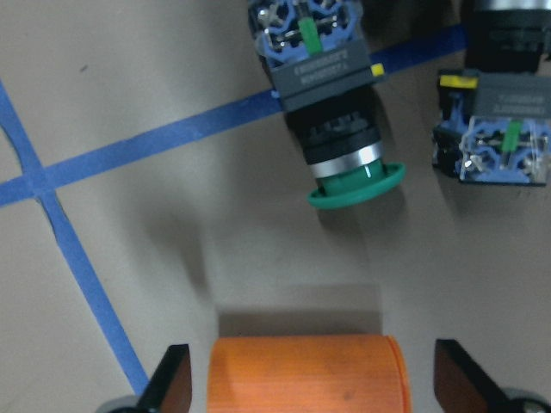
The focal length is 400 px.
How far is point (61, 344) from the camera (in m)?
0.192
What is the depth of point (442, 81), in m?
0.151
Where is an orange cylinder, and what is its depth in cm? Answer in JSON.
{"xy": [324, 373], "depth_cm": 16.1}
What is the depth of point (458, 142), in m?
0.146
